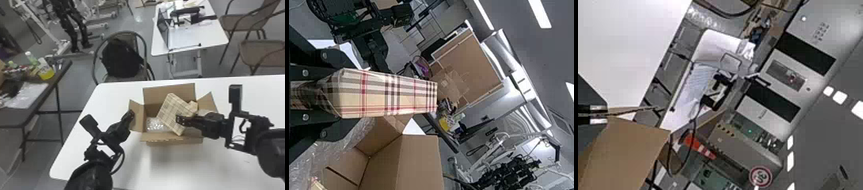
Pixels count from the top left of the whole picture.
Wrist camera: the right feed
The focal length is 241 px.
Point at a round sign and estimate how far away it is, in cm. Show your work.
Location: (760, 177)
Edges: (750, 177), (771, 177)
Apparent span = 771 − 750 = 21 px
Physical span ≈ 42.1 cm
Distance = focal length × physical span ÷ apparent span = 241 × 42.1 ÷ 21 = 483.1 cm
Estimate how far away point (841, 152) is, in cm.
448.1
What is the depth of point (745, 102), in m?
10.716
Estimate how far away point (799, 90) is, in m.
9.828
